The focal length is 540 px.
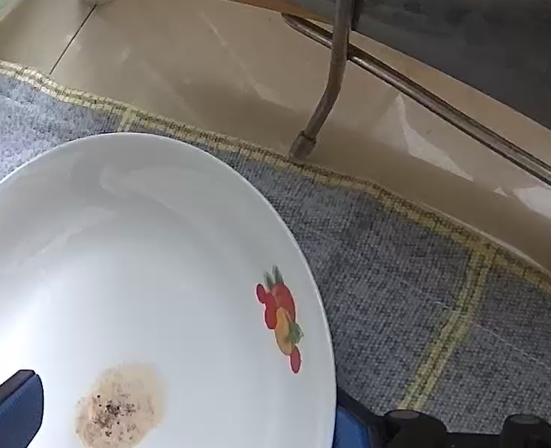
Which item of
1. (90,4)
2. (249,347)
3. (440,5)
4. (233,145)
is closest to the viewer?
(440,5)

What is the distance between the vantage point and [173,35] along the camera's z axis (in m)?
0.240

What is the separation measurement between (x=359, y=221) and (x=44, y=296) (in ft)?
0.361

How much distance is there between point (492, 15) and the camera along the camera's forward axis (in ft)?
0.329

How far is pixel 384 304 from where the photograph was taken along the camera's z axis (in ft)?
0.540

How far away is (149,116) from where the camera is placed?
0.222 m

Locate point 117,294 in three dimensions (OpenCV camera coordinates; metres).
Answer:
(-0.050, 0.022, 0.169)

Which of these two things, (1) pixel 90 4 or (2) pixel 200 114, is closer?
(2) pixel 200 114

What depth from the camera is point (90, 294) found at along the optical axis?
6.76 inches

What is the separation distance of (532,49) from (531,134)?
72mm

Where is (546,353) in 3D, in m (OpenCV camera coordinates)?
(0.080, 0.035, 0.143)

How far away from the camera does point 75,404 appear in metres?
0.162

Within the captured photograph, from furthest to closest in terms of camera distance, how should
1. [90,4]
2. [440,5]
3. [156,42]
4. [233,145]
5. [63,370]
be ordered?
[90,4] > [156,42] > [233,145] > [63,370] > [440,5]

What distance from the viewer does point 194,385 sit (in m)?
0.151

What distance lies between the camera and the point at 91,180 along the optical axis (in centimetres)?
16.9

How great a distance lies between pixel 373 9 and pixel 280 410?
100 mm

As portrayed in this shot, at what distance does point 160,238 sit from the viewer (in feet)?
0.538

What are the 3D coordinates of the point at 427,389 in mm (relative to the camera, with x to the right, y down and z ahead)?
(46, 47, 152)

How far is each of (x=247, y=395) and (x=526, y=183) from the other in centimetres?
10.6

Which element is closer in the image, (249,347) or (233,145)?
(249,347)

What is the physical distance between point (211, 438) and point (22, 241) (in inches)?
3.75

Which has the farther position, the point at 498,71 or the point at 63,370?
the point at 63,370
